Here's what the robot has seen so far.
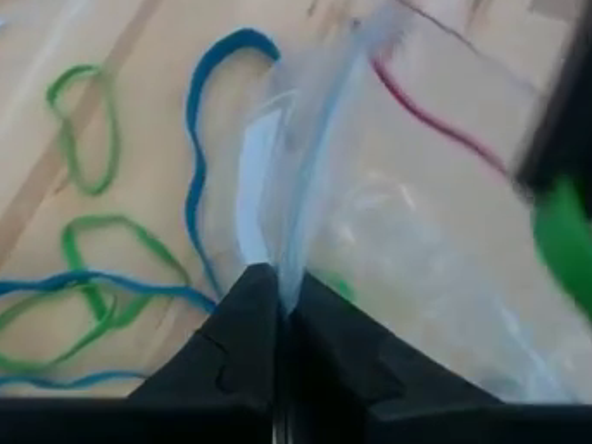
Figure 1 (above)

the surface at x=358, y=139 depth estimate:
267 mm
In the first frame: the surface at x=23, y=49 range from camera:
296 mm
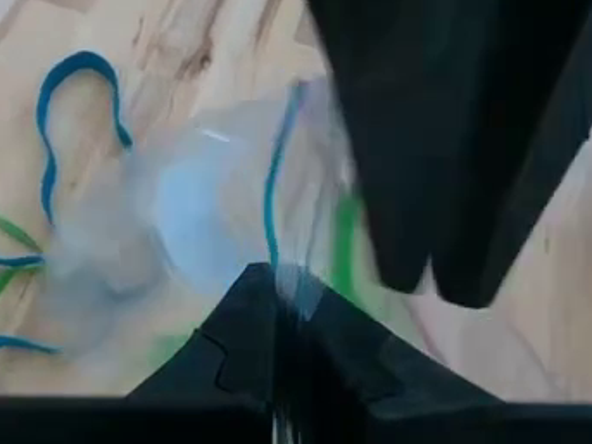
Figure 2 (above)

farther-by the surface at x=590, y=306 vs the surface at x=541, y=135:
227 mm
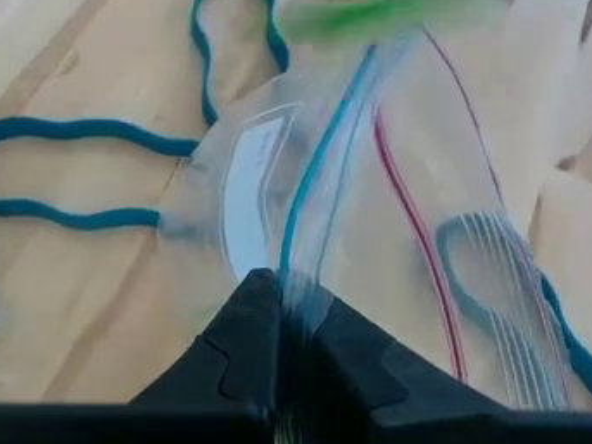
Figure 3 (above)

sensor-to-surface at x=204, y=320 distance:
254 mm
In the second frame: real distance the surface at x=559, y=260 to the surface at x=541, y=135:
260 mm
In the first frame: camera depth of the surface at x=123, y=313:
255 mm
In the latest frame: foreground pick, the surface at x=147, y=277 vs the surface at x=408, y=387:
the surface at x=408, y=387
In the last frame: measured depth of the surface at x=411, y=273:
287 mm
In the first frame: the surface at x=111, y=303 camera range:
256 mm
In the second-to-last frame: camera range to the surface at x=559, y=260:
336 mm
